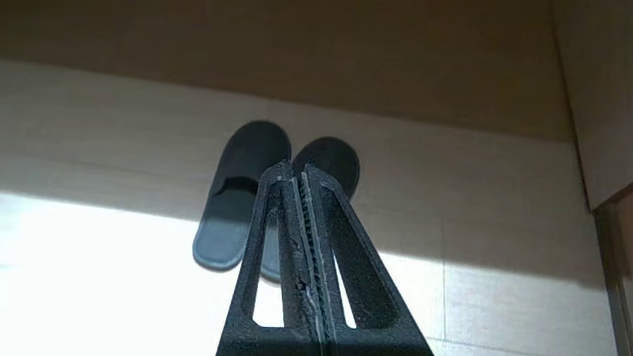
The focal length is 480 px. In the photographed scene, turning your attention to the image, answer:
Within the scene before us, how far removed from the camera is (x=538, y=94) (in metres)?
0.961

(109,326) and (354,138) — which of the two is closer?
(109,326)

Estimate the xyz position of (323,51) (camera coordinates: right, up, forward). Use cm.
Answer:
(1.1, 24.6, 95.1)

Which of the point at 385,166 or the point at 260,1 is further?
the point at 260,1

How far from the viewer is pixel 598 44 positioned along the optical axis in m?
0.899

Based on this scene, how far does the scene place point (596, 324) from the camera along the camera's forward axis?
2.455 ft

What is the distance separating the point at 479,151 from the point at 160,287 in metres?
0.583

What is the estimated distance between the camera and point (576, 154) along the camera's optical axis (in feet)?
2.963

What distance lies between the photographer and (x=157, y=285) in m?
0.682

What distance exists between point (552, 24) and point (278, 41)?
1.881 feet

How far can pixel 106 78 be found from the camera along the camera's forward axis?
0.853 metres

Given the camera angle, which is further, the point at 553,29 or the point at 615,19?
the point at 553,29

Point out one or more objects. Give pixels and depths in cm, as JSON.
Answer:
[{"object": "slippers", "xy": [238, 203], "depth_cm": 74.4}]

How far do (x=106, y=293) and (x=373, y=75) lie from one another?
2.001 ft

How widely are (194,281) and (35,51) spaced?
0.555m

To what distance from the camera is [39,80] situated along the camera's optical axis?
83.0cm

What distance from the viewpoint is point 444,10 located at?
41.33 inches

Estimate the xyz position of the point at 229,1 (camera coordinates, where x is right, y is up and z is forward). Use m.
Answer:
(-0.181, 0.364, 0.987)
